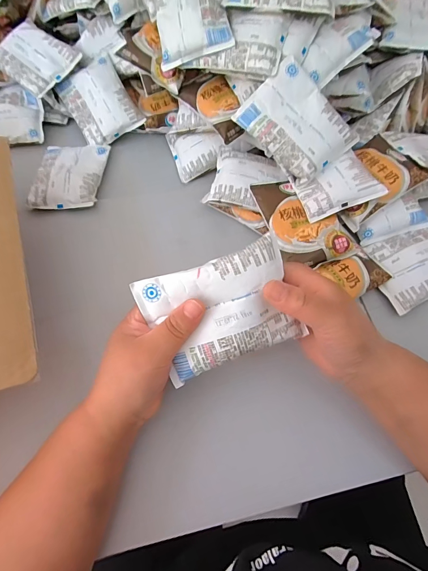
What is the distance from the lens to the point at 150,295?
27.4 centimetres

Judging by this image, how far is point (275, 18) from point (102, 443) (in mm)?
481

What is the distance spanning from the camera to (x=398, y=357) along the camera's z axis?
0.922 ft

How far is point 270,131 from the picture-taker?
1.299 ft

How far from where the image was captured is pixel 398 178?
1.355 feet

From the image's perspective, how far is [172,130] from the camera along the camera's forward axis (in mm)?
489

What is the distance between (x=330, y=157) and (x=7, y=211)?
0.365 metres

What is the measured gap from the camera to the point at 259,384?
1.183ft

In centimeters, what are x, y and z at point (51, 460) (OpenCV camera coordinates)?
(-12.5, 13.4, 25.5)

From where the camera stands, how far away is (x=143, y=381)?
25.9 centimetres

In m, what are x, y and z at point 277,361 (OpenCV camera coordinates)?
(0.069, 0.083, 0.361)

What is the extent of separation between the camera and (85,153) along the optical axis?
48.8cm

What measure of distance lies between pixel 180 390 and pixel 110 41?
0.525 meters

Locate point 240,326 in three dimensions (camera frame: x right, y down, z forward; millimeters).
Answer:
(23, 34, 278)

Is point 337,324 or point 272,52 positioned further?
point 272,52

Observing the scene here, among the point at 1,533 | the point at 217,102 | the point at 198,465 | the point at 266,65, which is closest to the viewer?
the point at 1,533

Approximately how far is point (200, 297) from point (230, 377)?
0.415 feet

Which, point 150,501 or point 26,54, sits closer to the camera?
point 150,501

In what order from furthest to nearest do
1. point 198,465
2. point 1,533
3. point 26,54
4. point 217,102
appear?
point 26,54 > point 217,102 > point 198,465 > point 1,533

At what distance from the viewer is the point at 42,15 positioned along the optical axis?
52.0 centimetres

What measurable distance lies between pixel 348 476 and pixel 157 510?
7.33 inches

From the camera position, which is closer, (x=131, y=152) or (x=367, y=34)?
(x=367, y=34)

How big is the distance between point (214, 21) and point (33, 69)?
0.284m
